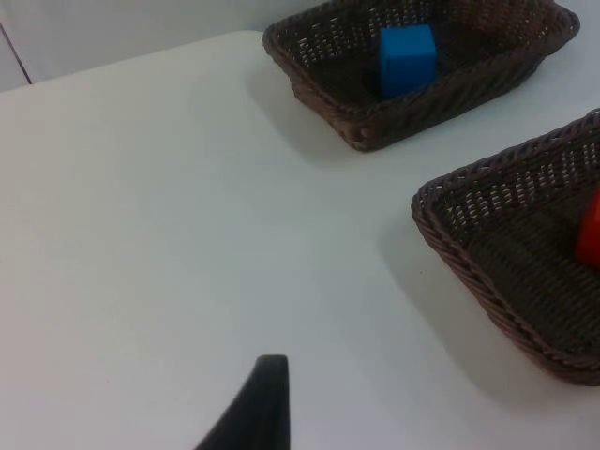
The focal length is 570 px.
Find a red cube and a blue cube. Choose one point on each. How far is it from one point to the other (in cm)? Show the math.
Red cube: at (584, 247), depth ≈ 45.2 cm
Blue cube: at (407, 51), depth ≈ 57.2 cm
Difference in the image plane ≈ 22.5 cm
Depth difference = 57.2 − 45.2 = 12.0 cm
Distance = √(difference in the image plane² + depth difference²) = √(22.5² + 12.0²) = 25.5 cm
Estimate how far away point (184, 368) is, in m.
0.442
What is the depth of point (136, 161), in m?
0.601
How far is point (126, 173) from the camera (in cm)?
59.1
